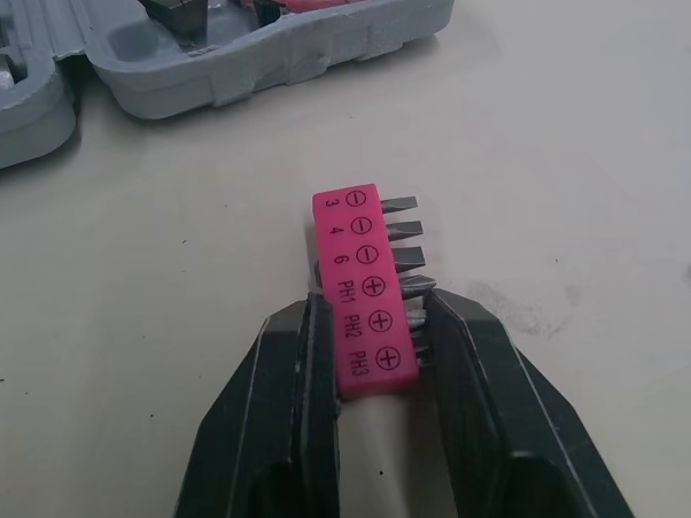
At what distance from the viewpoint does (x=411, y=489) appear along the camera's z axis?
0.085 m

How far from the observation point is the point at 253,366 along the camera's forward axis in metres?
0.068

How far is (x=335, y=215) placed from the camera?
0.102 metres

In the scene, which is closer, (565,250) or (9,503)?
(9,503)

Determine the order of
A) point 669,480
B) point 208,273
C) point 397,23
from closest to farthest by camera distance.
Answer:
point 669,480 < point 208,273 < point 397,23

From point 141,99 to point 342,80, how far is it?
0.209ft

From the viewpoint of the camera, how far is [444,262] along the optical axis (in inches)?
4.45

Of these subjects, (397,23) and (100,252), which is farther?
(397,23)

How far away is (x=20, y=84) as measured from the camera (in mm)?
118

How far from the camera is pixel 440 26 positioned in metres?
0.154

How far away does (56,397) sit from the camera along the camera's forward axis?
97mm

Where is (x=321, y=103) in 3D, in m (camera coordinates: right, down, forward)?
(-0.008, -0.050, 0.147)

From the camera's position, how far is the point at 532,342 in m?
0.101

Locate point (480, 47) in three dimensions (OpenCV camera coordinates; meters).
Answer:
(0.049, -0.077, 0.165)

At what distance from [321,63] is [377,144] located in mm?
33

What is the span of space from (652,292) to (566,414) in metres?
0.065

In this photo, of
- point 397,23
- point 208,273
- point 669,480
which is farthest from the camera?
point 397,23

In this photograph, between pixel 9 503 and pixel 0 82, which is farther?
pixel 0 82

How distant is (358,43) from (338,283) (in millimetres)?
88

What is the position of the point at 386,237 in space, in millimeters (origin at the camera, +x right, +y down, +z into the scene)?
(9, -5, 99)

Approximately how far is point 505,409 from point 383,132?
3.91 inches

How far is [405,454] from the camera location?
8.8cm
